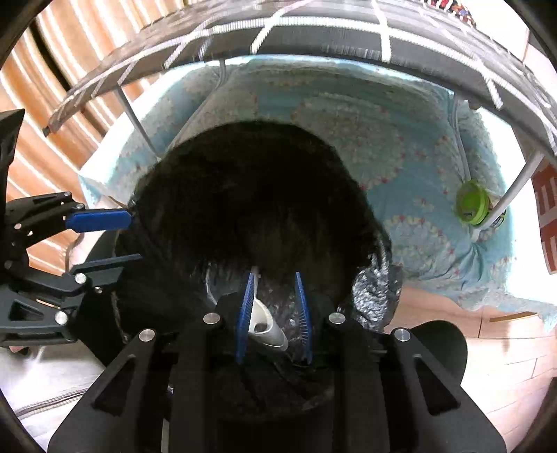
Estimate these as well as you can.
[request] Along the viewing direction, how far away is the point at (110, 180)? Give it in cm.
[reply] 44.8 cm
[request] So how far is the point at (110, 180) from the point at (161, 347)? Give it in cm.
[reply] 59.7 cm
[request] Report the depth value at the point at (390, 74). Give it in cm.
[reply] 40.7 cm
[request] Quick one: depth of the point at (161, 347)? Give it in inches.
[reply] 2.4 in
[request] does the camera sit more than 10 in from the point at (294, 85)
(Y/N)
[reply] Y
